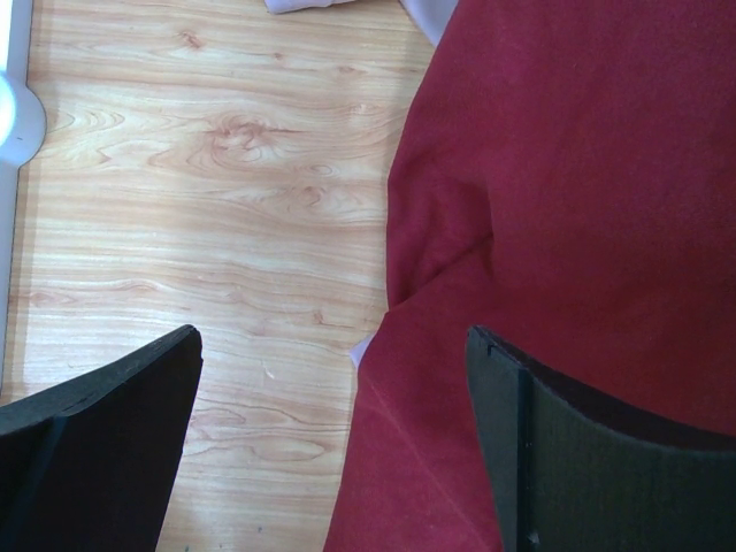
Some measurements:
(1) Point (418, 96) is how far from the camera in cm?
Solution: 25.1 centimetres
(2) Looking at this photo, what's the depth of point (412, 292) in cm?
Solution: 29.6 centimetres
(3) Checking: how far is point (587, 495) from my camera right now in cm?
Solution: 7.4 centimetres
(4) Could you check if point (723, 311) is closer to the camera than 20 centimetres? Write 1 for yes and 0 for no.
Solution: 1
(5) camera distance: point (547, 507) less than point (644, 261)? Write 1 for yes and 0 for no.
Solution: 1
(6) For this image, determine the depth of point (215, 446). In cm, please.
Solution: 30.0 centimetres
